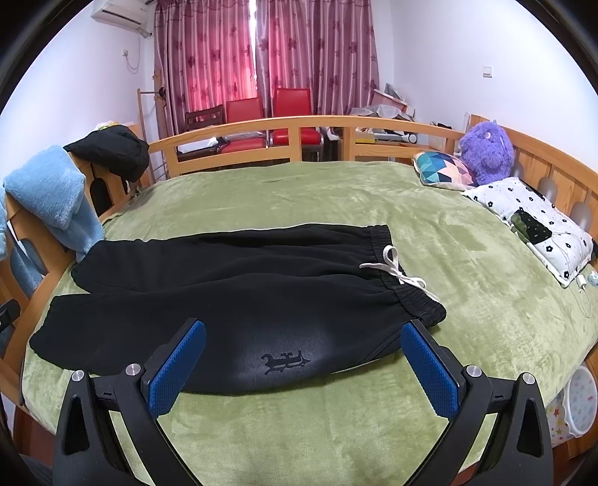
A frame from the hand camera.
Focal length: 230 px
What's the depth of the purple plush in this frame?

Approx. 81.7 cm.

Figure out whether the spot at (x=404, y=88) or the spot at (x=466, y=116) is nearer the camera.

The spot at (x=466, y=116).

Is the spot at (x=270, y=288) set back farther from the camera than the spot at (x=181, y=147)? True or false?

False.

